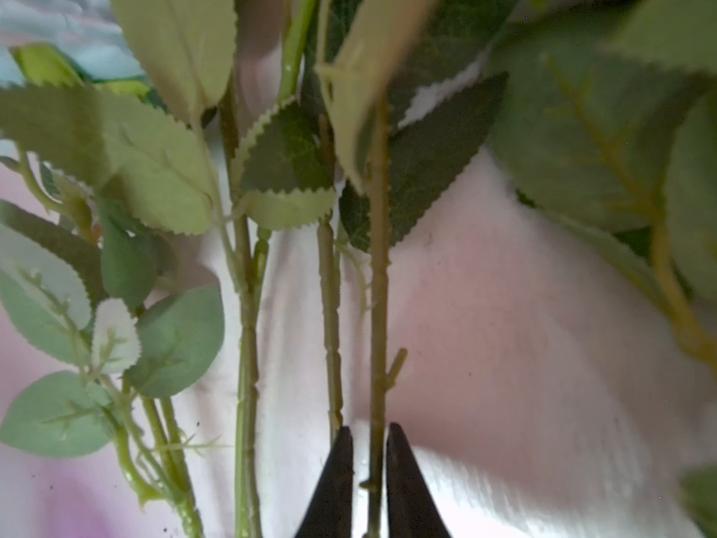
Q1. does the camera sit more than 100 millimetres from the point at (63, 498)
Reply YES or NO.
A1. YES

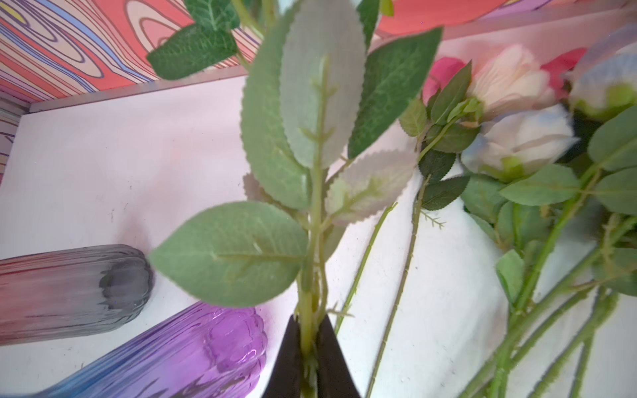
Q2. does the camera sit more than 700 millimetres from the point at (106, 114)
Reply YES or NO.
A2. NO

